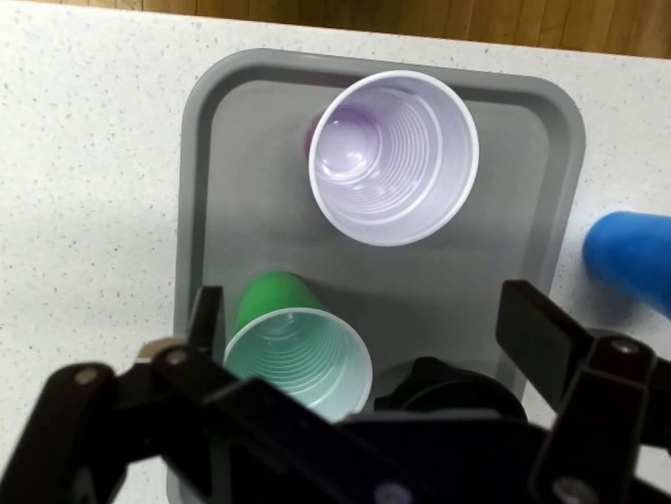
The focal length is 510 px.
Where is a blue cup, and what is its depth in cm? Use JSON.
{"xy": [644, 249], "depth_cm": 36.7}
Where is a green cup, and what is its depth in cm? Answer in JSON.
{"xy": [297, 347], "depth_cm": 40.0}
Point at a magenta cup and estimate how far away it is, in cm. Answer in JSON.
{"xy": [393, 149], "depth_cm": 36.3}
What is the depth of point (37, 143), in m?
0.366
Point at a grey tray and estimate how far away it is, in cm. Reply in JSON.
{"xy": [415, 292], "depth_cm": 42.6}
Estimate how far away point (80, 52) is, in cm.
35.2
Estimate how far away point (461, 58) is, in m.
0.378
